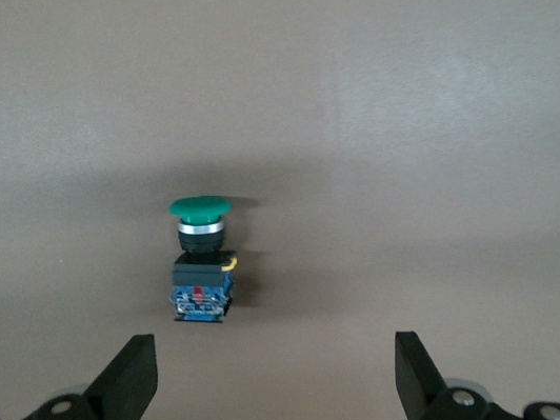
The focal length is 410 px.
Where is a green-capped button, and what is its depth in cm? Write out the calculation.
Location: (200, 211)
Edges: (170, 210), (230, 210)
Apparent size = 230 - 170 = 60 px
Real size ~ 3.7 cm
Distance from the camera = focal length * real size / apparent size = 410 * 3.7 / 60 = 25.3 cm
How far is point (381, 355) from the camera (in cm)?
28.9
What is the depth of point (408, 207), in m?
0.275
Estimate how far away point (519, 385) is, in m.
0.288
